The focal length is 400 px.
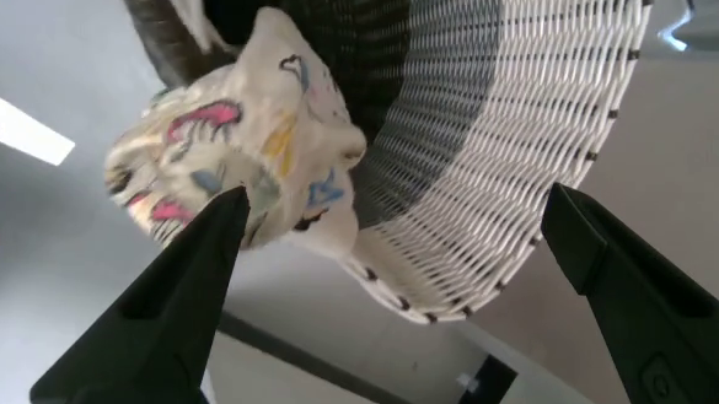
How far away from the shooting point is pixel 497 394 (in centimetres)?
99.7

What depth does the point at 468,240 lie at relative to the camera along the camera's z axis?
0.358 m

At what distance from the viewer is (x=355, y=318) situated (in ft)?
2.752

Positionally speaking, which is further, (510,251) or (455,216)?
(455,216)

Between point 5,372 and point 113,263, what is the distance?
0.207 m

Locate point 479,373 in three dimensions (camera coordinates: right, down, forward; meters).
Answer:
(0.322, 0.460, 1.047)

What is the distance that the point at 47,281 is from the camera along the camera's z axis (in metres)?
0.557

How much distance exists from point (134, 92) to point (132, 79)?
0.69 inches

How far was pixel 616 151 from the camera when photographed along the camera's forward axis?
877 millimetres

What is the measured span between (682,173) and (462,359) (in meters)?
0.662

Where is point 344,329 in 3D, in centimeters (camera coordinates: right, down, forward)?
(-3.0, 26.8, 83.2)

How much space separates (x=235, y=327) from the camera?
2.251 ft

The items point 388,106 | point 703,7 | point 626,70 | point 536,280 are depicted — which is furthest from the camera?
point 703,7

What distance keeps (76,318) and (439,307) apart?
566 mm

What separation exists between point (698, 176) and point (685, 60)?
31.9 centimetres

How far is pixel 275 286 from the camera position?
72.9cm

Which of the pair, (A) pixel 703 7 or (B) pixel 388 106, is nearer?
(B) pixel 388 106

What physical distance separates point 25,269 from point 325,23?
0.533m

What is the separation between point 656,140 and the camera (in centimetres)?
83.2

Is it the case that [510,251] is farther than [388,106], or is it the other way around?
[388,106]

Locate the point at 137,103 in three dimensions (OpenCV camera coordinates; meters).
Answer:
(-0.303, -0.134, 0.546)

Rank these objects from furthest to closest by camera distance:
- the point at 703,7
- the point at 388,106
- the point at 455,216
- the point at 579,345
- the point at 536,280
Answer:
the point at 703,7
the point at 536,280
the point at 579,345
the point at 388,106
the point at 455,216

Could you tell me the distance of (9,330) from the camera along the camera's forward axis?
1.812 ft
